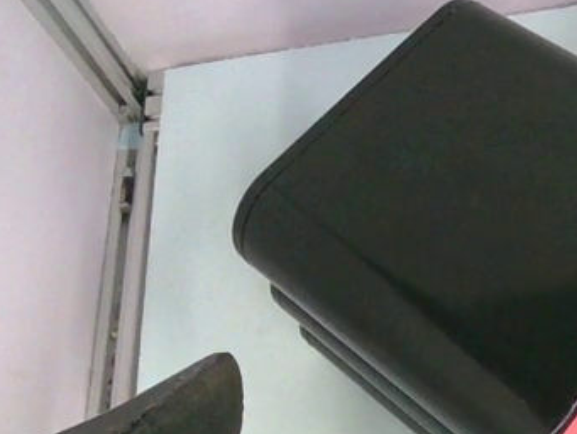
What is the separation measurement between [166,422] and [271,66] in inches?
23.37

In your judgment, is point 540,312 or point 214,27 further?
point 214,27

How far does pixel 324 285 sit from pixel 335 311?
1.4 centimetres

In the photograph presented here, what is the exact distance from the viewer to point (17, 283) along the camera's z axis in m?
0.565

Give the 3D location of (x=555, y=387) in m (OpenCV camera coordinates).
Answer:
(0.109, 0.070, 0.281)

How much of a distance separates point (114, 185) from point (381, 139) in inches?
15.56

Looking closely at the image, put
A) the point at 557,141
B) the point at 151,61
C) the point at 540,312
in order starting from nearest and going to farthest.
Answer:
the point at 540,312, the point at 557,141, the point at 151,61

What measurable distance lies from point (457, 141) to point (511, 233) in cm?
5.9

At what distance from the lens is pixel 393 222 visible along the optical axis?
0.345 meters

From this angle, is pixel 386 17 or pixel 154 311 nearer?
pixel 154 311

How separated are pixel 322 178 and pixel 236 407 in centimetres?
22.8

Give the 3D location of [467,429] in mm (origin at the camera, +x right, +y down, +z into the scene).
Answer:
(77, 92, 302)

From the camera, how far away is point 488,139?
0.353m

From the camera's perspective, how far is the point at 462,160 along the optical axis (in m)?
0.351

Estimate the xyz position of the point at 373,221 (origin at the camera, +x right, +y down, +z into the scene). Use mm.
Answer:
(41, 2, 349)

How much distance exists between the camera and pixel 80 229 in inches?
25.79

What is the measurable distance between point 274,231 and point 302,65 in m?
0.338

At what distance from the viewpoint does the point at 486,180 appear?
34.1 centimetres

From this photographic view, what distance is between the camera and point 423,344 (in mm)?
317

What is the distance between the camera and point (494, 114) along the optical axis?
0.360 m

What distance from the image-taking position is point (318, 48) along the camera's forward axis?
0.682 m

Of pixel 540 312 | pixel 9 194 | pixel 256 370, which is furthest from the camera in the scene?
pixel 9 194

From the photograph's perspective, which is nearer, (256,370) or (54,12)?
(256,370)
